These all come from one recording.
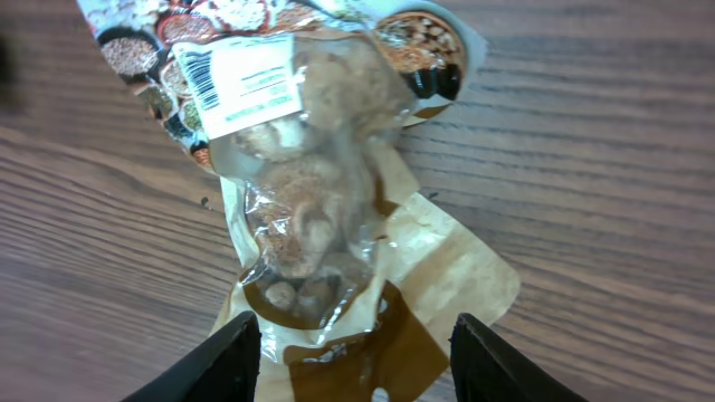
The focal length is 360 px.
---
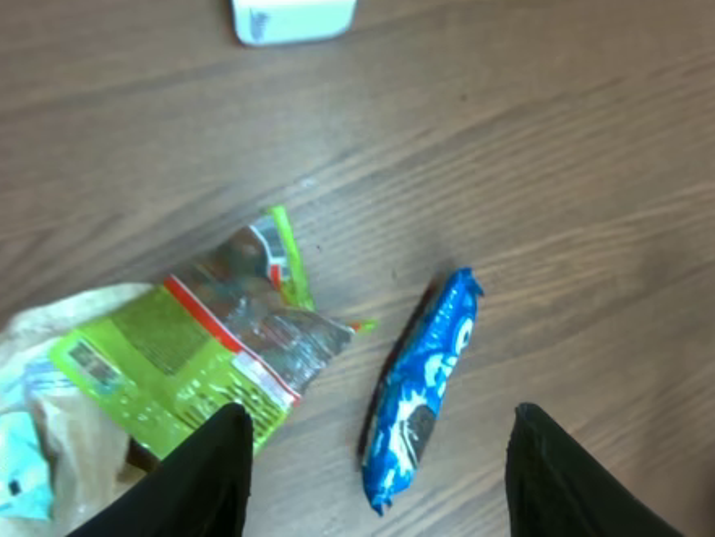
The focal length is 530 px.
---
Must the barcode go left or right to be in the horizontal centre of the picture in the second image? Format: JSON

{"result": "right"}

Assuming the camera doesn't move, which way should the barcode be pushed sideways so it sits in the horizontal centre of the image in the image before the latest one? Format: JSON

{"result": "right"}

